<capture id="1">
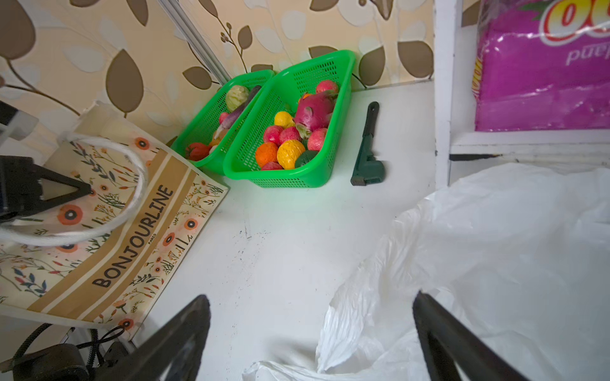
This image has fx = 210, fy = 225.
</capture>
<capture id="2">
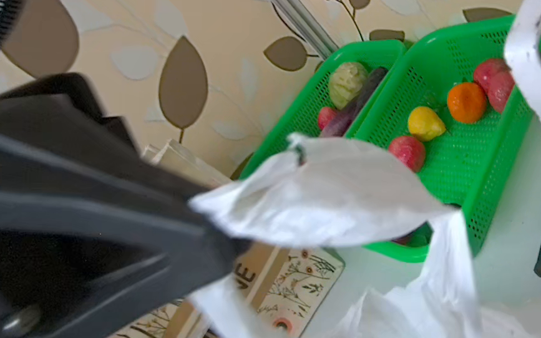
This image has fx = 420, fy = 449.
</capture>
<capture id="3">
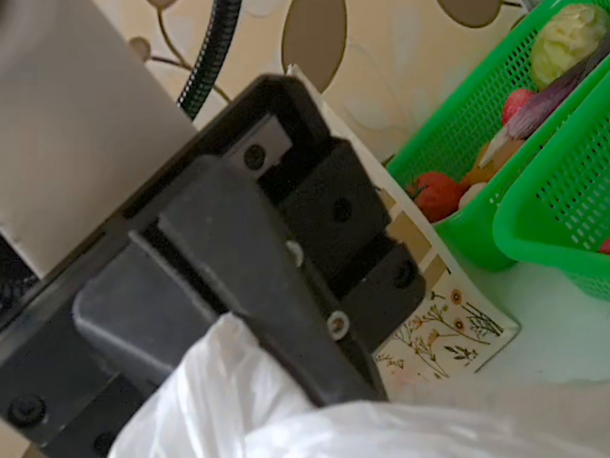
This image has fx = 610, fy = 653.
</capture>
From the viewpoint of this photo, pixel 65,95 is 0.130 m away.
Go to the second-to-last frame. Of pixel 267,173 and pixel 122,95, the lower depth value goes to pixel 267,173.
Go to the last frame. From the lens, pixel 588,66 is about 0.656 m away.
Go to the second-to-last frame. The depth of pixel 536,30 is 0.108 m.
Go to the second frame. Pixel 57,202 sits 0.122 m from the camera.
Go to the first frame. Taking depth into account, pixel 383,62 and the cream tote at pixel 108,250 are 0.699 m apart.
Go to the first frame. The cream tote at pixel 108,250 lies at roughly 0.393 m from the camera.
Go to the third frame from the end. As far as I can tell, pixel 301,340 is 0.309 m from the camera.
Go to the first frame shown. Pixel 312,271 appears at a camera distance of 0.359 m.
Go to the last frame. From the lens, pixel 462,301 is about 0.579 m away.
